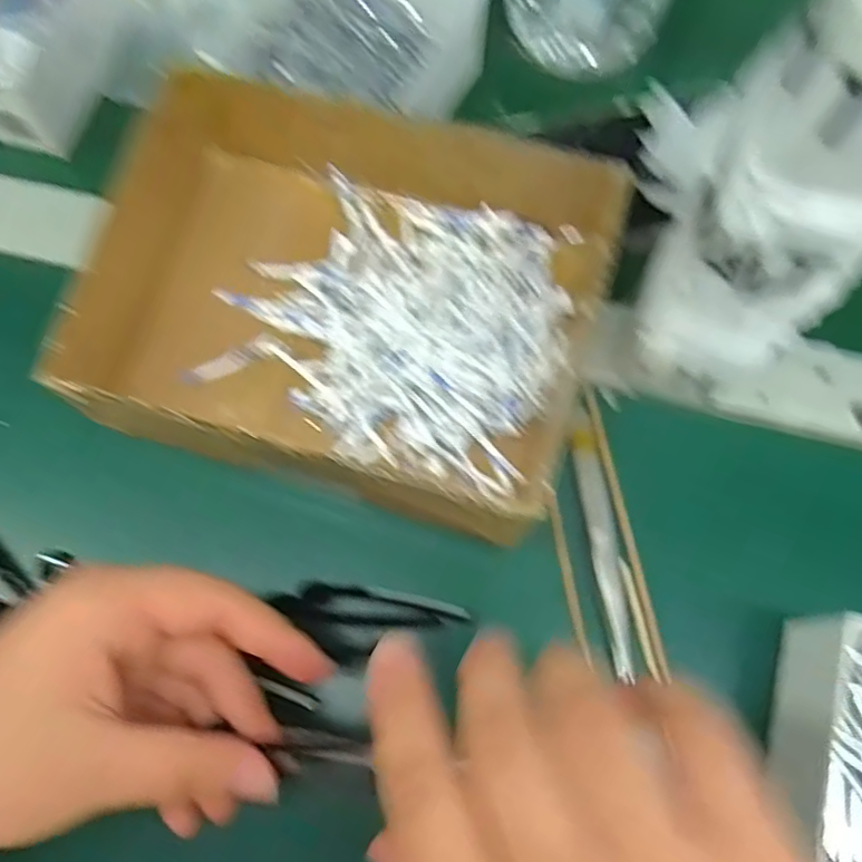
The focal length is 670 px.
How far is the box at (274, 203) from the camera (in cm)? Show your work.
Opposite edges: (103, 222), (580, 365)
Real size ~ 22.1 cm
Size in pixels = sqrt((580 - 103)**2 + (365 - 222)**2) = 498 px
Distance = focal length * real size / size in pixels = 670 * 22.1 / 498 = 29.7 cm
